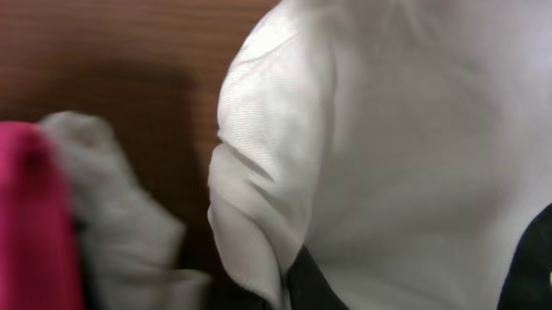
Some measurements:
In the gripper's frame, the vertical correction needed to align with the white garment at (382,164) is 0.025m up.
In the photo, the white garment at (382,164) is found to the right of the gripper.
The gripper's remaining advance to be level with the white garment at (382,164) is 0.019m.
